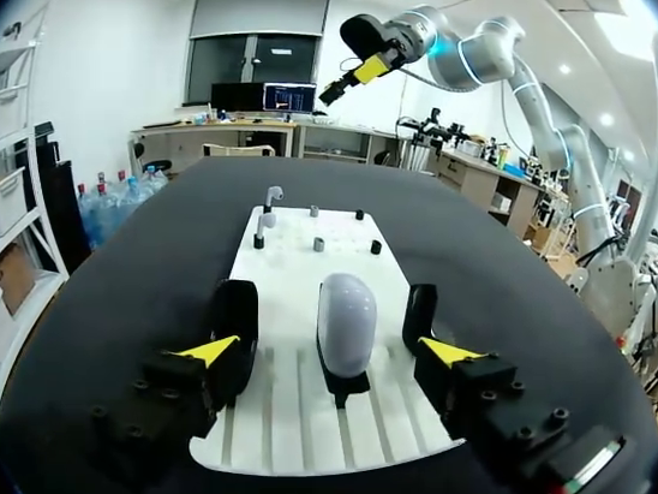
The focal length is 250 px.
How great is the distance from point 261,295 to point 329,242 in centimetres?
10.7

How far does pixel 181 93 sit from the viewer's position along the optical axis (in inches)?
86.48

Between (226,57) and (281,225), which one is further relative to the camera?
(226,57)

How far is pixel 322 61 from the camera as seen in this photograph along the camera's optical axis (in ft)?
7.498

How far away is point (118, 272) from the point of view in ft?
0.613

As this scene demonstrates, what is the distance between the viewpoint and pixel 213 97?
2.032 m

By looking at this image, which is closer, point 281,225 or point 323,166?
point 281,225

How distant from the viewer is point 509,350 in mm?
167

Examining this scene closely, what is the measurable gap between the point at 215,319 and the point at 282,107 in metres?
2.620

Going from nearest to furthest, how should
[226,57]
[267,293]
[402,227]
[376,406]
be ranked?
[376,406], [267,293], [402,227], [226,57]

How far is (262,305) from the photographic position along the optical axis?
0.180m

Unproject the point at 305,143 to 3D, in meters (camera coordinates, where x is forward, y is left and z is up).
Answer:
(2.594, 0.254, 1.126)

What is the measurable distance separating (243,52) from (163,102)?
1.109 metres

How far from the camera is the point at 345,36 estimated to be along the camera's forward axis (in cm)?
29.9

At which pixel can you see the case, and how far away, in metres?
(347,321), 0.109 metres

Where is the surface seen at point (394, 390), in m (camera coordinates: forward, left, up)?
(0.131, -0.039, -0.086)

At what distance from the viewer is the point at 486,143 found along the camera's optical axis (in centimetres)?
225.3

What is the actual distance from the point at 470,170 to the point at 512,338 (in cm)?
182.4
